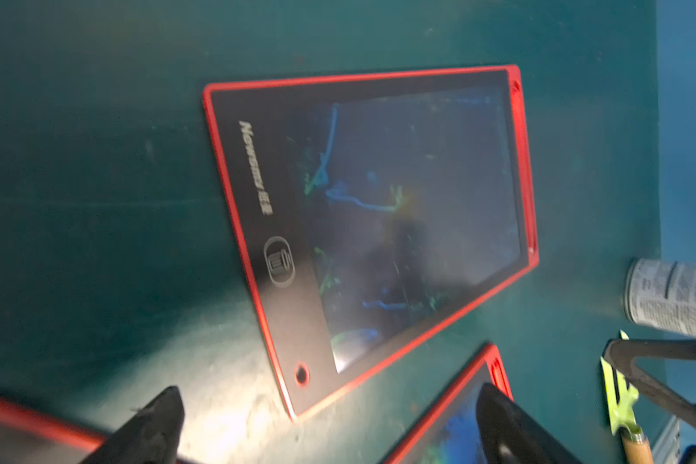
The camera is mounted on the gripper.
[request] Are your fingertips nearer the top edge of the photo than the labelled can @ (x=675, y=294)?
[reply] no
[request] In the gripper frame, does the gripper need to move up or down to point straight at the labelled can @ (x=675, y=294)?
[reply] down
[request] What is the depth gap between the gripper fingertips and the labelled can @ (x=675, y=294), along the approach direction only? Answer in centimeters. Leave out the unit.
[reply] 17
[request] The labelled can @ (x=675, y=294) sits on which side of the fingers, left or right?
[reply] right
